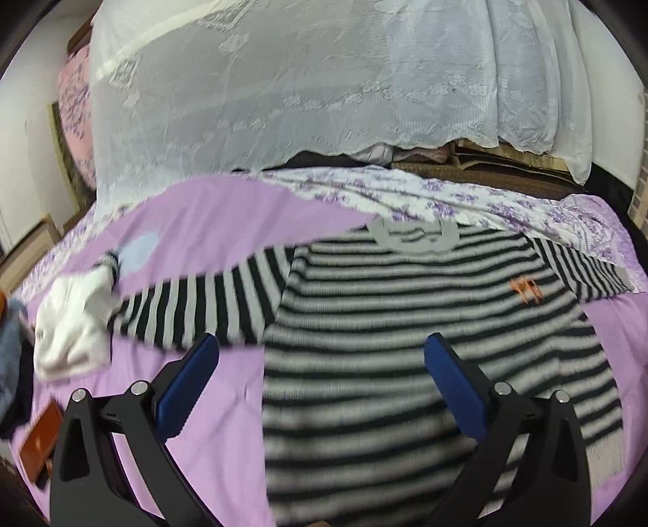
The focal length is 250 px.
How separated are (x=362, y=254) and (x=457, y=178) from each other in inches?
17.91

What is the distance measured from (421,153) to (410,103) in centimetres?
14.8

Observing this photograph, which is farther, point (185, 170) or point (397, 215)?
point (185, 170)

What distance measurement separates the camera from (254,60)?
1.681 ft

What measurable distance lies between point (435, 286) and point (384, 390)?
16.2cm

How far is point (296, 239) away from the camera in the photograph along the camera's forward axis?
1.376ft

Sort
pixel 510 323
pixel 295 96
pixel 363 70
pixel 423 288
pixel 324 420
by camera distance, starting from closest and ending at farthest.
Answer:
1. pixel 324 420
2. pixel 510 323
3. pixel 423 288
4. pixel 363 70
5. pixel 295 96

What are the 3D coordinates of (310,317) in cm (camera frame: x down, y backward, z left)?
(5.8, -28.1, 1.2)

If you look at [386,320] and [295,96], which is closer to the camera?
[386,320]

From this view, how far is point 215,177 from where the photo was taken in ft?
2.23

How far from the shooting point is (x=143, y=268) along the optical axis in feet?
1.27

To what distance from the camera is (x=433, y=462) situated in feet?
0.44

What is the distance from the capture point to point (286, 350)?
0.24 meters

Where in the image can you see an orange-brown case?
(39, 442)

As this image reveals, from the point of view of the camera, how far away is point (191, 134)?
0.68 metres

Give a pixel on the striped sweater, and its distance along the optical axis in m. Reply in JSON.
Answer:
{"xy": [404, 324], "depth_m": 0.258}

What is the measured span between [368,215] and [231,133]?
546 millimetres

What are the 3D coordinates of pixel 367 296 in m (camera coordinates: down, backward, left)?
(0.036, -0.302, -0.058)

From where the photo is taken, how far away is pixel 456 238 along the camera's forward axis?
1.224 ft
